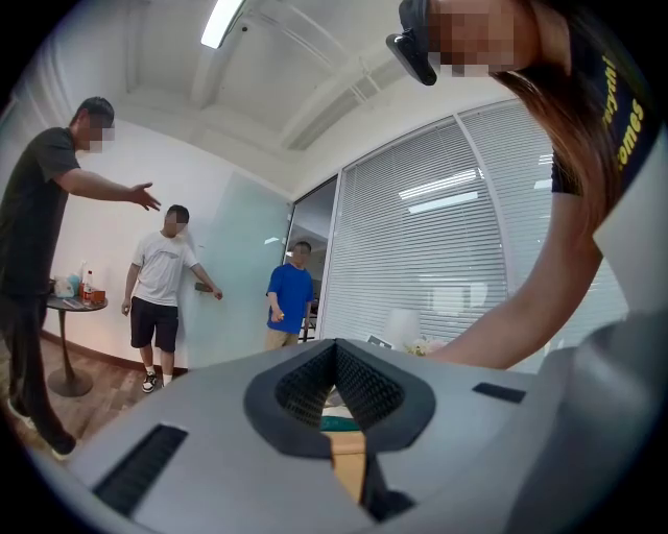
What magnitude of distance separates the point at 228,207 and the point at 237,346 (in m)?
1.562

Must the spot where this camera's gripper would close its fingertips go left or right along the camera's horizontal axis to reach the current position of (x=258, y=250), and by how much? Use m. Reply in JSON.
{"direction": "left", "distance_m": 0.888}

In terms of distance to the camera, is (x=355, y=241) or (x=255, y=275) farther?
(x=255, y=275)

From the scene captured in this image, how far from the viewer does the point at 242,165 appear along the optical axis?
1687 mm

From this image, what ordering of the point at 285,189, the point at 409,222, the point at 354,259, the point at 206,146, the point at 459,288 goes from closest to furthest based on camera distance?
the point at 459,288 < the point at 409,222 < the point at 354,259 < the point at 206,146 < the point at 285,189

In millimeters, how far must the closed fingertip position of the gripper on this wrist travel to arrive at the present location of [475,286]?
738

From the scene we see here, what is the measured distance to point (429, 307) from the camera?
0.665 m

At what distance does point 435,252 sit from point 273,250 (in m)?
1.691

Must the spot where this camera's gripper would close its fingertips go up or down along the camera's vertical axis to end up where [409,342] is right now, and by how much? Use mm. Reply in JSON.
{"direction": "down", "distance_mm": 208}

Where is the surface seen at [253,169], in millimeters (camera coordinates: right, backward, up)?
(-1098, -1796, 1283)

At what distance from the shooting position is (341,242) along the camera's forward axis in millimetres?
1191

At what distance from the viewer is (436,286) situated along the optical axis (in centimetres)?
66.5

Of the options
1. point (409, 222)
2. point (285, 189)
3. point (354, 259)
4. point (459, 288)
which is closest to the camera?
point (459, 288)

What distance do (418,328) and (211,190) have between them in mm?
2077

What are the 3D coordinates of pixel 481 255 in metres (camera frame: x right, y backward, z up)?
(0.648, -0.545, 0.041)

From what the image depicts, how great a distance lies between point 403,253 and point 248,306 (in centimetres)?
165.1

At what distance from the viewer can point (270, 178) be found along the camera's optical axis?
1982 mm

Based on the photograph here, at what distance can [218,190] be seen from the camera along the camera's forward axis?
4.547ft

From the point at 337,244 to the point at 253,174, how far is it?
144.3 cm

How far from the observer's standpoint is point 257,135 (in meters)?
1.787

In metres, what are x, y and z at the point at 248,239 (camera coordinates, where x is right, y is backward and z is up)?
(-0.964, -1.633, 0.282)

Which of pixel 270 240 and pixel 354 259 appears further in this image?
pixel 270 240

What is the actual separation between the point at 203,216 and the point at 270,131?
5.677ft

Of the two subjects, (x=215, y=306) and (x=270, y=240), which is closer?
(x=215, y=306)

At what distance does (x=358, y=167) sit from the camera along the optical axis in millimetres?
1284

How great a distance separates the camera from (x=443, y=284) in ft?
2.120

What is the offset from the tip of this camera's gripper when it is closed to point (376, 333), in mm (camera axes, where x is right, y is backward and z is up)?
(222, -704, -329)
